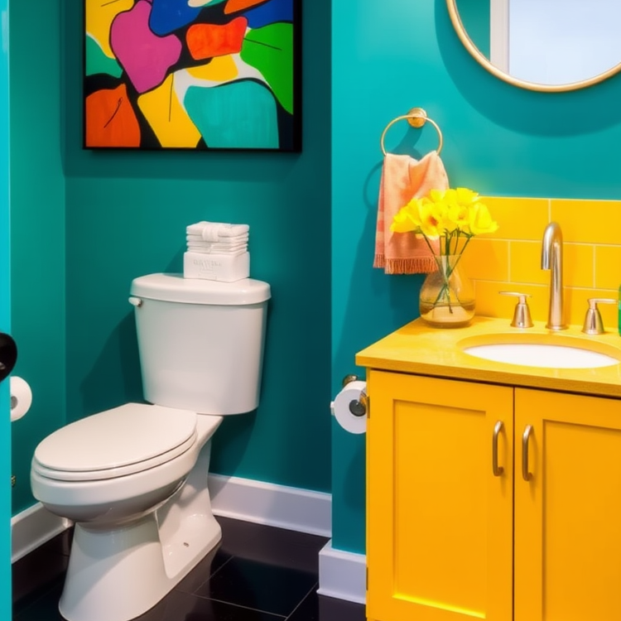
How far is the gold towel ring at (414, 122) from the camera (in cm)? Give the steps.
Edges: (379, 137), (443, 137)
True size: about 17.4 cm
Size in pixels = 443 - 379 = 64 px
Focal length: about 840 px
Depth = focal length * true size / size in pixels = 840 * 17.4 / 64 = 228.4 cm
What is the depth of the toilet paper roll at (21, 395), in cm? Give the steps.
Edges: (15, 375), (16, 421)
True size: about 10.7 cm
Size in pixels = sqrt((16 - 15)^2 + (421 - 375)^2) = 46 px
Depth = focal length * true size / size in pixels = 840 * 10.7 / 46 = 195.4 cm
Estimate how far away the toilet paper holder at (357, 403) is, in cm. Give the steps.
Edges: (352, 373), (363, 416)
True size: about 11.6 cm
Size in pixels = sqrt((363 - 352)^2 + (416 - 373)^2) = 44 px
Depth = focal length * true size / size in pixels = 840 * 11.6 / 44 = 221.5 cm
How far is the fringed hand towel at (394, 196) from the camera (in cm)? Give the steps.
Edges: (430, 151), (420, 273)
True size: about 32.8 cm
Size in pixels = sqrt((430 - 420)^2 + (273 - 151)^2) = 122 px
Depth = focal length * true size / size in pixels = 840 * 32.8 / 122 = 225.8 cm
